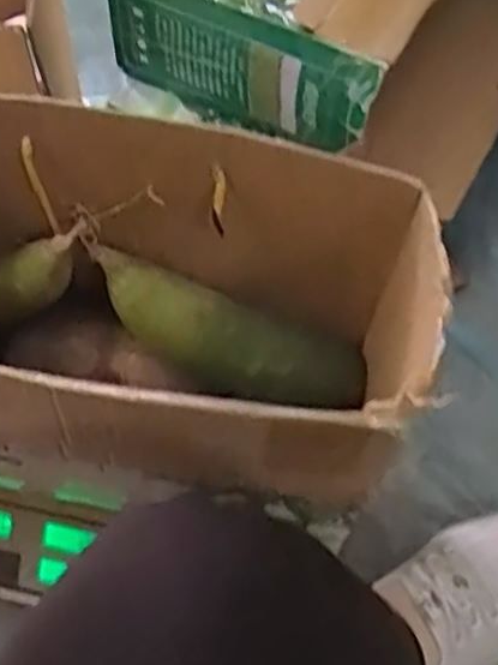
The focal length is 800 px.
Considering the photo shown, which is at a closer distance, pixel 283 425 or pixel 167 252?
pixel 283 425

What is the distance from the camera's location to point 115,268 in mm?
560

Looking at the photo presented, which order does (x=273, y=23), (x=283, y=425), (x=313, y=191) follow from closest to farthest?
(x=283, y=425) < (x=313, y=191) < (x=273, y=23)

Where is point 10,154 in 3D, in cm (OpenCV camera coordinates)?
(-14.7, -10.9, 47.6)

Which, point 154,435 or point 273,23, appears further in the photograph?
point 273,23

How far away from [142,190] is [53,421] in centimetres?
17.4

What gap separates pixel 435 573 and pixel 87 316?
0.315 metres

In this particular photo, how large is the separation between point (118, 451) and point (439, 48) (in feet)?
1.812

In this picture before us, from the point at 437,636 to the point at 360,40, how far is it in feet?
1.431

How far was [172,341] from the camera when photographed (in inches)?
21.78

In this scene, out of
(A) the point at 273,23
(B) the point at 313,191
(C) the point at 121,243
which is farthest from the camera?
(A) the point at 273,23

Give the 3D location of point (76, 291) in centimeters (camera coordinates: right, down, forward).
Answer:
(-12.6, -3.0, 57.6)

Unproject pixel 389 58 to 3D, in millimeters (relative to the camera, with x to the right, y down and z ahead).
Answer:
(108, -212, 614)

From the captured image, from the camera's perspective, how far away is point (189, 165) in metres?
0.476

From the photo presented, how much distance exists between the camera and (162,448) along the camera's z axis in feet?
1.333

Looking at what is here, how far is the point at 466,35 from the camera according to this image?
0.795m

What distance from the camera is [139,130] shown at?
45.9 cm

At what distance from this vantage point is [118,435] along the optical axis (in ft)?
1.319

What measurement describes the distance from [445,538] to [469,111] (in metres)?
0.393

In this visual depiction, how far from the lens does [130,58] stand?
752mm

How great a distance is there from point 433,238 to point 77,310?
0.277 meters

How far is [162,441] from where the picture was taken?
39.8cm

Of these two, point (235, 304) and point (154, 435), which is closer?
point (154, 435)
